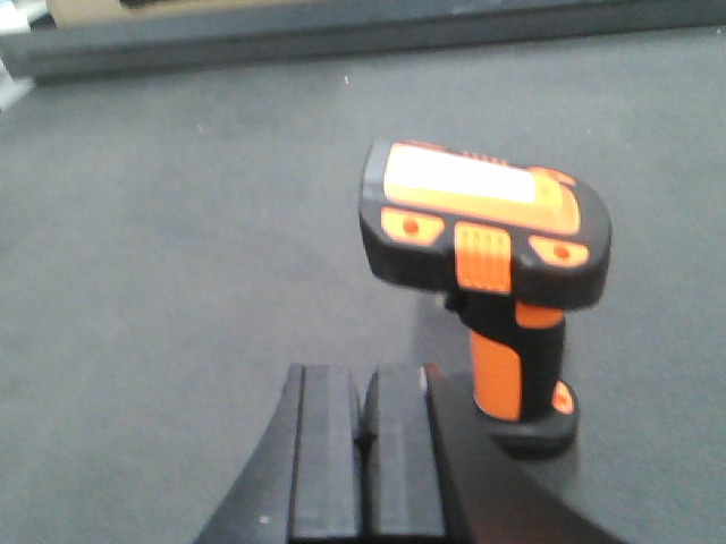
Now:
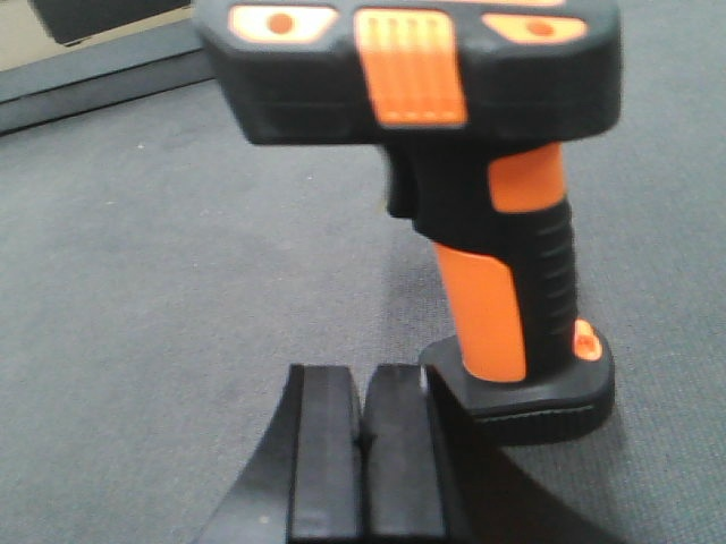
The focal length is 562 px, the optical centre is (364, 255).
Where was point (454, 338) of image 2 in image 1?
[470, 377]
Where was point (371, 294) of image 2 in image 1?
[404, 318]
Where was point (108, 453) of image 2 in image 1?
[201, 417]
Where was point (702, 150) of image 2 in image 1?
[678, 238]
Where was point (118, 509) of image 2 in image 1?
[213, 461]
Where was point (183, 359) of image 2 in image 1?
[254, 349]
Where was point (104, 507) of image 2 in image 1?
[202, 458]
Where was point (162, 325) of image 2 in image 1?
[235, 316]
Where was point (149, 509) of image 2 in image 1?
[236, 464]
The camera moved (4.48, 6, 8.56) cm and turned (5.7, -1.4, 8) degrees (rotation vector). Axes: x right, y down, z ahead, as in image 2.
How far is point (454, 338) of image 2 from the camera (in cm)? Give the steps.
In image 1: (470, 377)
Lens distortion: small
Without the rotation = (470, 377) rotated by (-5.7, 1.4, -8) degrees = (508, 420)
Disparity in y = 420 - 338 = 82 px
Pixels from centre = 420 - 255 = 165 px
Depth = (focal length * move down - pixels from centre * move ahead) / disparity = (562 * 6 - 165 * 8.56) / 82 = (3372 - 1412.4) / 82 = 1959.6 / 82 = 23.9 cm
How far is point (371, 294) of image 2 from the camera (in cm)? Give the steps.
In image 1: (404, 318)
Lens distortion: small
Without the rotation = (404, 318) rotated by (-5.7, 1.4, -8) degrees = (431, 368)
Disparity in y = 368 - 294 = 74 px
Pixels from centre = 368 - 255 = 113 px
Depth = (focal length * move down - pixels from centre * move ahead) / disparity = (562 * 6 - 113 * 8.56) / 74 = (3372 - 967.28) / 74 = 2404.72 / 74 = 32.5 cm
